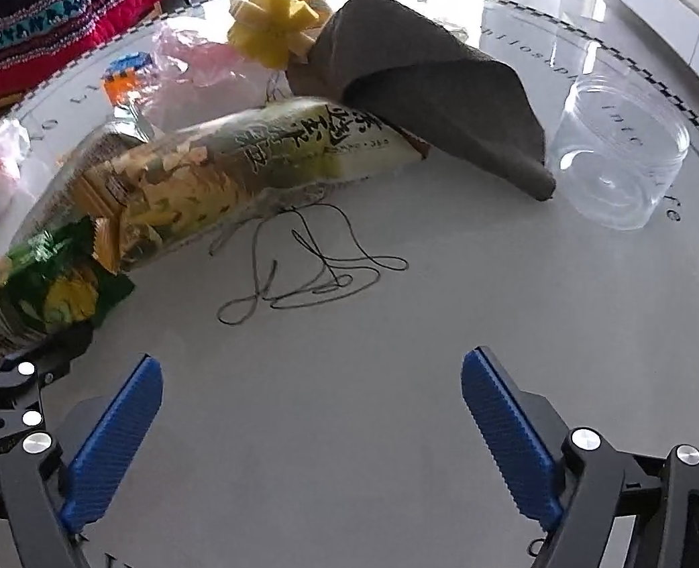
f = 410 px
Say the depth of the surface at 649,317. Use centimetres. Answer in JSON. Answer: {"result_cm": 17.4}
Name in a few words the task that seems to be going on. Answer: Picking up the dark string
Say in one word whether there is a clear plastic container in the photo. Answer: Yes
What distance separates the round white table seen at 378,398 from the camera in centimetres? Answer in JSON. Answer: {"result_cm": 16.3}
Depth estimate for the surface at 233,294, please. Use centimetres. Answer in JSON. Answer: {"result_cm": 19.0}
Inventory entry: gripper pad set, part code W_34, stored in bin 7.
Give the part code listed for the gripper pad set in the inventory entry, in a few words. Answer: W_34
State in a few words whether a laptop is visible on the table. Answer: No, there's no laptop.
